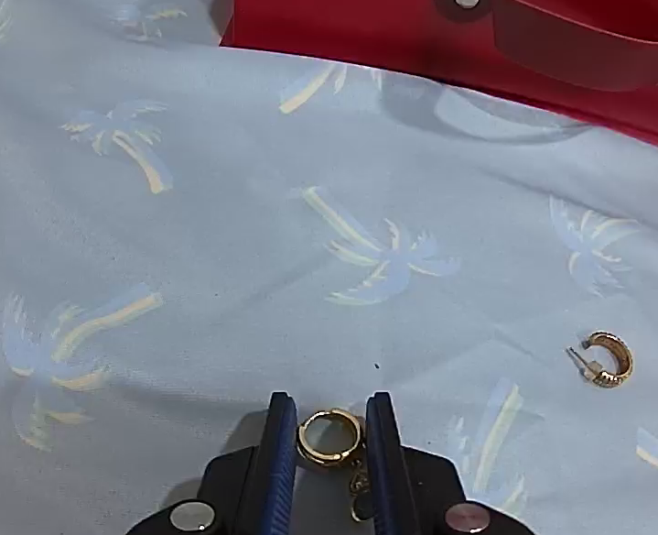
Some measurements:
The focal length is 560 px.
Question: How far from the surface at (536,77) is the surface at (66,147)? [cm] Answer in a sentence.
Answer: Measured in 3D, the distance from the surface at (66,147) to the surface at (536,77) is 19.6 cm.

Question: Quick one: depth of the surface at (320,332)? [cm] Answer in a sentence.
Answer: Measured from the camera, the surface at (320,332) is 14.8 cm away.

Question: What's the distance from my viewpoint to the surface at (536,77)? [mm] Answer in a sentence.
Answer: The distance from the camera to the surface at (536,77) is 230 mm.

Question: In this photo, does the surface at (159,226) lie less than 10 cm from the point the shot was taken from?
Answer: no

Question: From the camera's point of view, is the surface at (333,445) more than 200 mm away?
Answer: no

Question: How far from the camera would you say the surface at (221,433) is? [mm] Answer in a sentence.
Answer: In this image, the depth of the surface at (221,433) is roughly 126 mm.

